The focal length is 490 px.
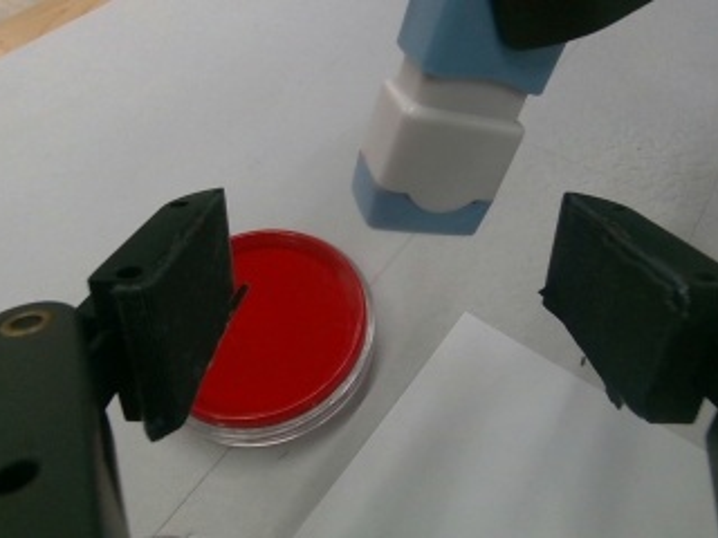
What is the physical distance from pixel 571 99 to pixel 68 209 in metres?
0.251

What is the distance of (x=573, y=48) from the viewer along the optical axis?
27.7 cm

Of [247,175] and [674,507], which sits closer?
[674,507]

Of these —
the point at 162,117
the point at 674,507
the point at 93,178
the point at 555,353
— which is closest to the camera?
the point at 674,507

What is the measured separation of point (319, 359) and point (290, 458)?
3.2 cm

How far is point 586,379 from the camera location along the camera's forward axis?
0.527 ft

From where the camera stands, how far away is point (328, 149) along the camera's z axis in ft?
0.772

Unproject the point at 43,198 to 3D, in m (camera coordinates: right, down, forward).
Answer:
(-0.148, -0.033, 0.226)

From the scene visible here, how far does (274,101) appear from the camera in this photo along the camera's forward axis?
26.1 cm

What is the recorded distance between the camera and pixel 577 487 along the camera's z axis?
0.463 ft

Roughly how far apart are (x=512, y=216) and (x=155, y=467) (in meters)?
0.163

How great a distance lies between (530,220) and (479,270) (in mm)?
35

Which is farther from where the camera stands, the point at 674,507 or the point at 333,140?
the point at 333,140

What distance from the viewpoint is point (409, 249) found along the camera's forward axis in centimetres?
19.7

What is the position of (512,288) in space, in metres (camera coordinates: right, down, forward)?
(0.058, 0.007, 0.183)

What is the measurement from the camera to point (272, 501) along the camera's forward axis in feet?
0.473

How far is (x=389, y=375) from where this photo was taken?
6.52 inches

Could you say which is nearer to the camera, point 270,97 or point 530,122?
point 530,122

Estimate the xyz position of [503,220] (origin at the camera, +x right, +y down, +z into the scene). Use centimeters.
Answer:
(6.0, -2.0, 20.3)

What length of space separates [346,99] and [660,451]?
0.682 ft

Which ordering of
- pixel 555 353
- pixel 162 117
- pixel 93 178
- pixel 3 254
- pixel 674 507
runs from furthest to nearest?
pixel 162 117 → pixel 93 178 → pixel 3 254 → pixel 555 353 → pixel 674 507

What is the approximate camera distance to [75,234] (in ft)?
0.695

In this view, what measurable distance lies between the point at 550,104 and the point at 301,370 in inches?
7.47
